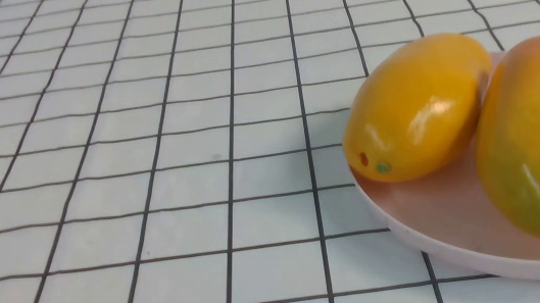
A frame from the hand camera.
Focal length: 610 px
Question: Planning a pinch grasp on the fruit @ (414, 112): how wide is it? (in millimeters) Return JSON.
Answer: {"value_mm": 61}

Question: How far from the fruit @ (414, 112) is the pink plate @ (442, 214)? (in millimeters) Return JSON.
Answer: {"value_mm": 55}

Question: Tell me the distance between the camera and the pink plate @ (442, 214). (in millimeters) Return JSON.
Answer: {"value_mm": 316}

